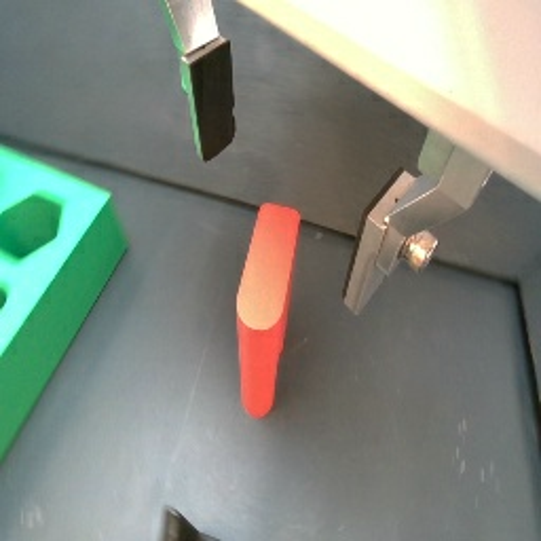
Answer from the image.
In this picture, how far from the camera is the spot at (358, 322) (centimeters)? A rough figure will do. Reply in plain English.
The depth of the spot at (358, 322) is 28 cm.

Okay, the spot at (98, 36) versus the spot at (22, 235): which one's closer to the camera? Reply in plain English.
The nearer to the camera, of the spot at (98, 36) and the spot at (22, 235), is the spot at (22, 235).

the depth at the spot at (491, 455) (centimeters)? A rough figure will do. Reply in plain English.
The distance from the camera to the spot at (491, 455) is 23 cm.

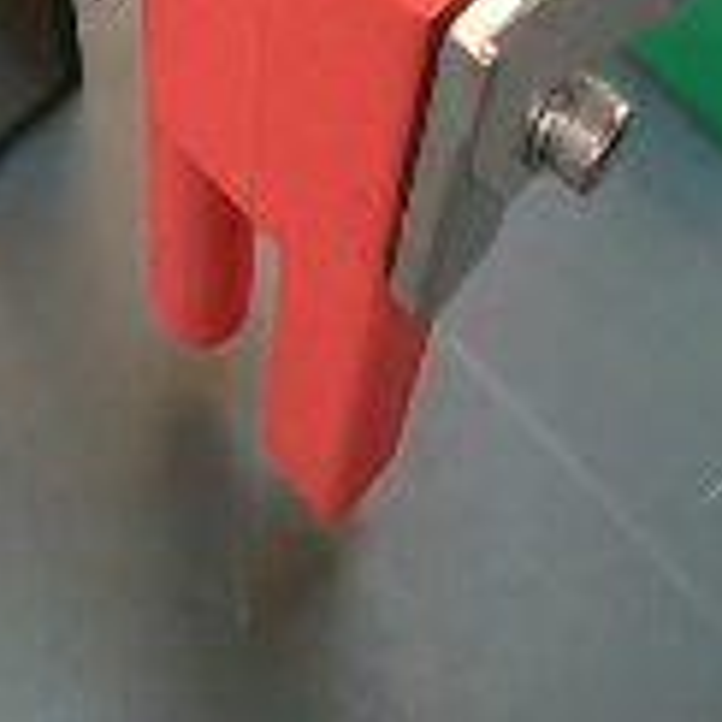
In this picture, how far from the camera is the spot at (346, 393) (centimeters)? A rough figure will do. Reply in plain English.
The depth of the spot at (346, 393) is 17 cm.

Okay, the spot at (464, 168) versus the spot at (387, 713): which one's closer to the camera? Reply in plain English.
The nearer to the camera, of the spot at (464, 168) and the spot at (387, 713), is the spot at (464, 168).

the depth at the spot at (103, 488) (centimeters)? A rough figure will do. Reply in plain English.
The distance from the camera to the spot at (103, 488) is 22 cm.

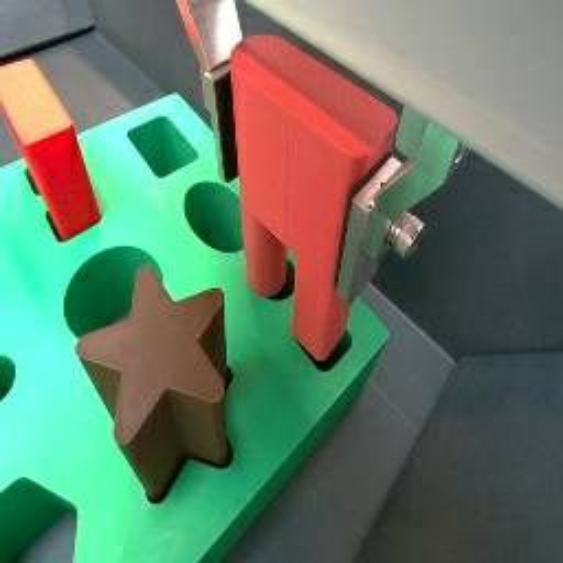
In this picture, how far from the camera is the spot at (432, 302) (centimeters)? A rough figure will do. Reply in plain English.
The depth of the spot at (432, 302) is 25 cm.

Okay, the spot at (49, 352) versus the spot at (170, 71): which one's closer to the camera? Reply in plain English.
The nearer to the camera, of the spot at (49, 352) and the spot at (170, 71), is the spot at (49, 352).

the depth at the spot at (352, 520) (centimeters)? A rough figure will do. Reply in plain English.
The distance from the camera to the spot at (352, 520) is 19 cm.

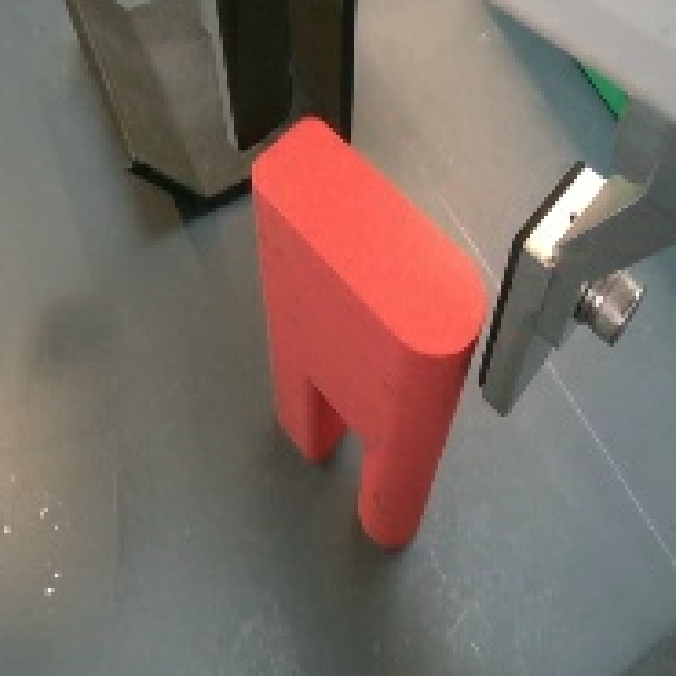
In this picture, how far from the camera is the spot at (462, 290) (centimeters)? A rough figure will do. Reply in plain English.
The depth of the spot at (462, 290) is 13 cm.

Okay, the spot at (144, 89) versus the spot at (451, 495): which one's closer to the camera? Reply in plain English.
The nearer to the camera, of the spot at (144, 89) and the spot at (451, 495), is the spot at (451, 495).

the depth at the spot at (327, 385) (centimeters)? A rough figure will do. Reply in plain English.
The distance from the camera to the spot at (327, 385) is 17 cm.

